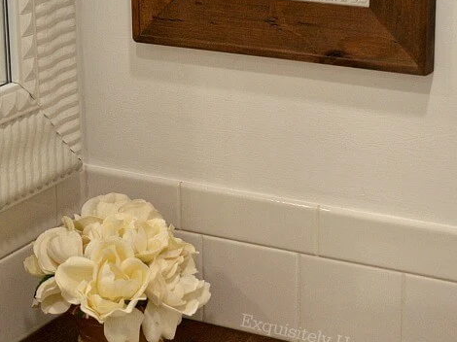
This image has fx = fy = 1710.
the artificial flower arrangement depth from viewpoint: 5.6 feet
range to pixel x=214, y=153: 6.1 feet
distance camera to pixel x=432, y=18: 5.5 feet
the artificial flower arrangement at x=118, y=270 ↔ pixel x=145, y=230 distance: 0.2 feet
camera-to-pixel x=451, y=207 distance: 5.7 feet
